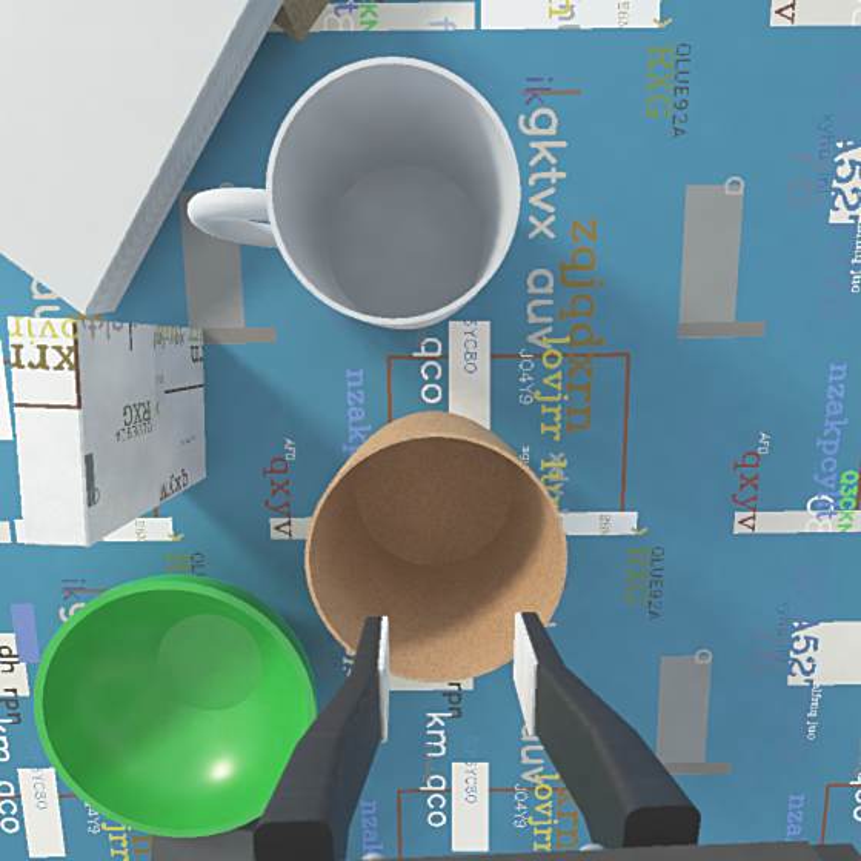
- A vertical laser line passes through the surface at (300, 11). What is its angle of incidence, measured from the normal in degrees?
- 90°
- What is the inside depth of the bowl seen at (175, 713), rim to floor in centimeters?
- 4.2 centimetres
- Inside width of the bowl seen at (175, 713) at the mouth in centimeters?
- 12.4 centimetres
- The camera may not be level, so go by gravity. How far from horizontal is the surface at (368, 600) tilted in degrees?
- 88°
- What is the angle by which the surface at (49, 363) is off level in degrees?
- 0°
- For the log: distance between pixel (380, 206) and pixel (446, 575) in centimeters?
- 18.3 centimetres
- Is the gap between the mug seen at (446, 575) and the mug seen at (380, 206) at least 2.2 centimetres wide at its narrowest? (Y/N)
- Y
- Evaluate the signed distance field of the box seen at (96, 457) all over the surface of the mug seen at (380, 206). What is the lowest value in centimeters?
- 4.4 centimetres
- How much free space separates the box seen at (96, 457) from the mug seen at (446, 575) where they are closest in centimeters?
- 7.3 centimetres
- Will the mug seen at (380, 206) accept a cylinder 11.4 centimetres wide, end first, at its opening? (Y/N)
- N
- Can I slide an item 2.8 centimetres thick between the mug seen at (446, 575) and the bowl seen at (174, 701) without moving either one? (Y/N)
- Y
